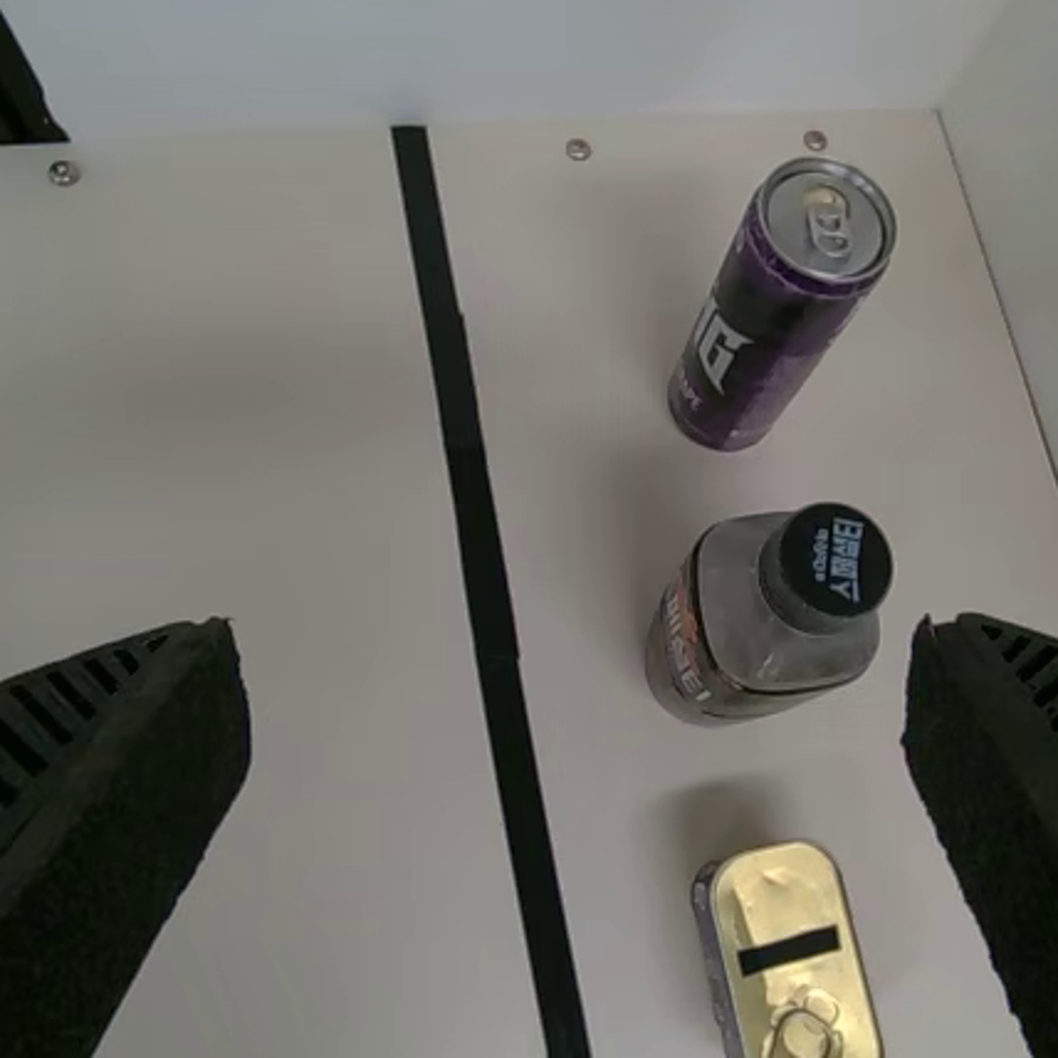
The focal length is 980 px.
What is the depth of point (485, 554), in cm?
45.5
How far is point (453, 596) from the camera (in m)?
0.446
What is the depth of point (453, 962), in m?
0.403
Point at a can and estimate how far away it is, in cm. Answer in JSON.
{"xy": [774, 320], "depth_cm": 37.9}
